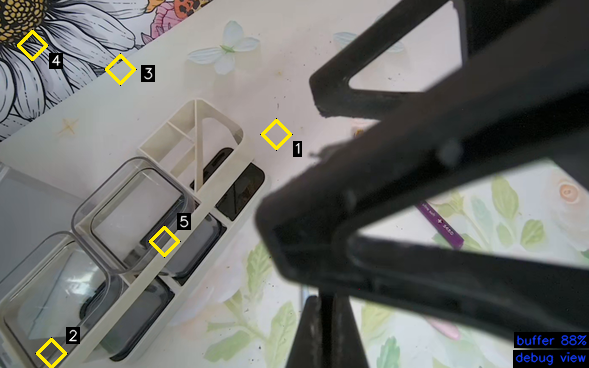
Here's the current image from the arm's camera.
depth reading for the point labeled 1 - 401 mm
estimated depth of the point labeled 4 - 417 mm
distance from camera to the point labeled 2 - 249 mm
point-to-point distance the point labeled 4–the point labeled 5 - 370 mm
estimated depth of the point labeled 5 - 260 mm
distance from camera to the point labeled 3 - 483 mm
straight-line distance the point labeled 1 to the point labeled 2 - 283 mm
